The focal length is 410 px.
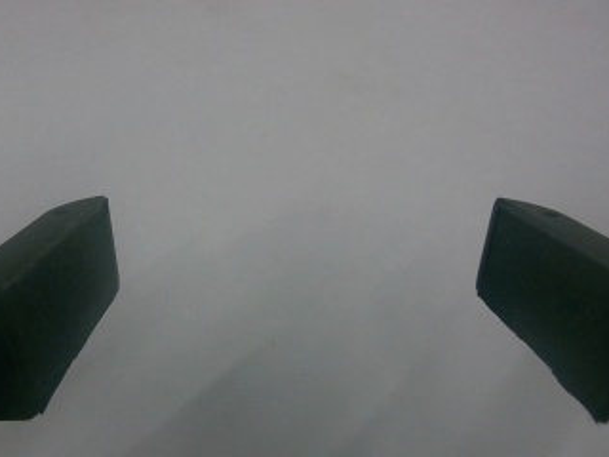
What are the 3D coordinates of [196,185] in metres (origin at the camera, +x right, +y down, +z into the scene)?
(-0.045, -0.018, 0.170)

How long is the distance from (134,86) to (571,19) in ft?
0.961

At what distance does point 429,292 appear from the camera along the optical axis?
14.6cm

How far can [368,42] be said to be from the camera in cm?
26.0

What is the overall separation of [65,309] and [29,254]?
13 mm

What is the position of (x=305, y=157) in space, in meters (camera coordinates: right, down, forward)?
(0.000, -0.032, 0.187)

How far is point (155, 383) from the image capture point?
11.8 centimetres

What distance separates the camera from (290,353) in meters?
0.127

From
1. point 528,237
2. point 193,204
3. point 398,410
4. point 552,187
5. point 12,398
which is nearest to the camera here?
point 12,398

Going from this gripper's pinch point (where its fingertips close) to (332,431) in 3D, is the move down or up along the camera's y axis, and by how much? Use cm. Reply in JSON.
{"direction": "down", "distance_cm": 4.9}

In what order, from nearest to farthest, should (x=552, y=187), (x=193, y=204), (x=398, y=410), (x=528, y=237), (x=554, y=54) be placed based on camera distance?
(x=528, y=237) → (x=398, y=410) → (x=193, y=204) → (x=552, y=187) → (x=554, y=54)

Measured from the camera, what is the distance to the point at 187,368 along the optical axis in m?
0.122

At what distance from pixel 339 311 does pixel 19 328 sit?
9.7 cm

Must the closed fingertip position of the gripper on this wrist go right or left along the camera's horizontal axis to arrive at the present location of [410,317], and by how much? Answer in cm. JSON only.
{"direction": "right", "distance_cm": 3.4}

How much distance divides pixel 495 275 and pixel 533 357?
2.31 inches

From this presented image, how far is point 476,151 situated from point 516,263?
0.402 ft

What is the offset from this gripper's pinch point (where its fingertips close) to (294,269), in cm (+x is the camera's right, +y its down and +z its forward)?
(-0.5, 0.8, 3.4)

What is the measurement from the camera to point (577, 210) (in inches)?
6.95

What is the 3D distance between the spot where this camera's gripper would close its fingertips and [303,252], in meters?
0.040

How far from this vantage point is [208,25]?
265mm

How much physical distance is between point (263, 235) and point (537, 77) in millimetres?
193

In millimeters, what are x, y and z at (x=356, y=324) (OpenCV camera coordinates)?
(17, 31, 136)

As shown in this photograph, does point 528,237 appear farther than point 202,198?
No

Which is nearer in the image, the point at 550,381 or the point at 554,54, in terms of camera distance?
the point at 550,381

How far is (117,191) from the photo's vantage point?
0.166m

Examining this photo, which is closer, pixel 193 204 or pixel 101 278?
pixel 101 278

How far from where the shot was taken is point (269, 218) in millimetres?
162
